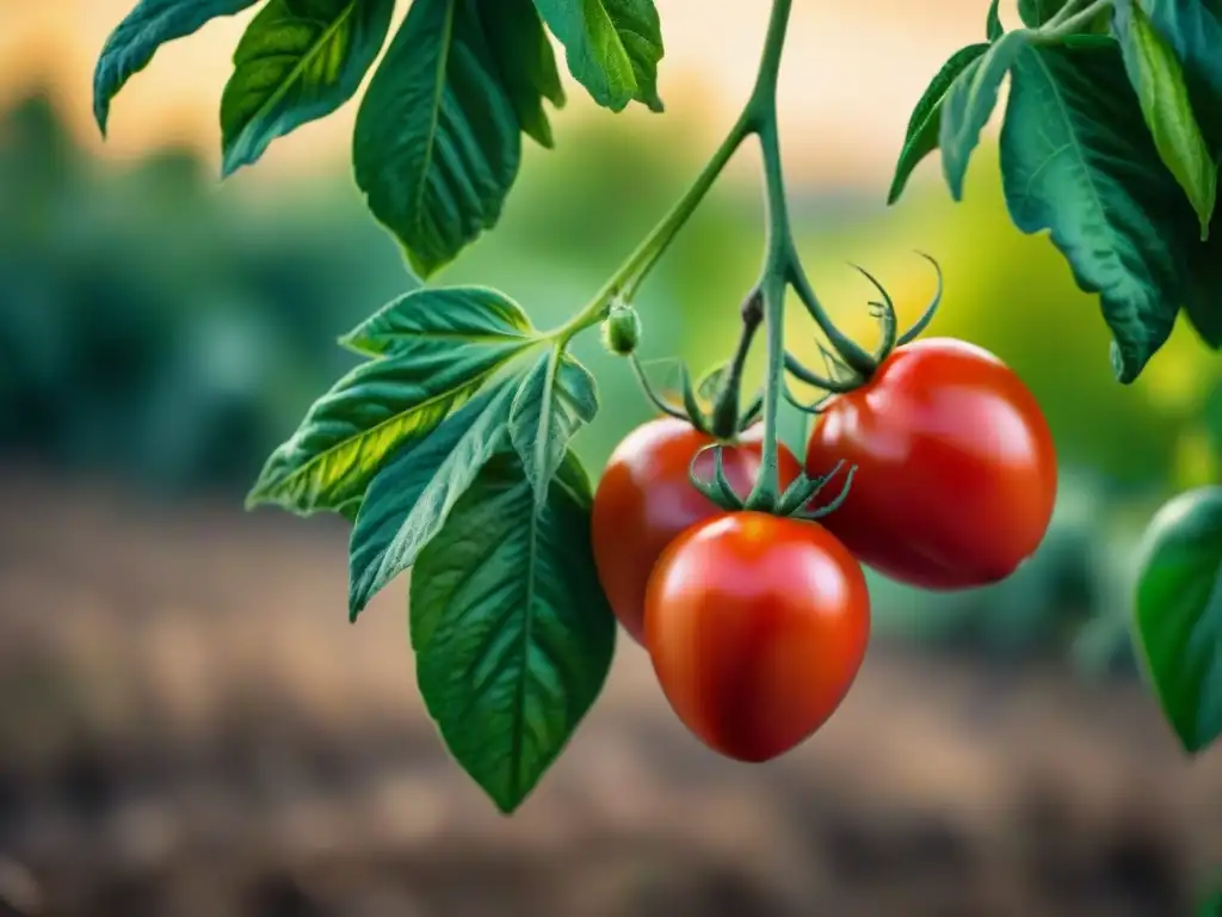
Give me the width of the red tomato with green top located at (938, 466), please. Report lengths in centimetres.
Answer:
6.0 centimetres
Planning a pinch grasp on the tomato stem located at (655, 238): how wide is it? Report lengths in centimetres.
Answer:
0.5 centimetres
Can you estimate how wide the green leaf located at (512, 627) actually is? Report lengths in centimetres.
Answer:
5.0 centimetres
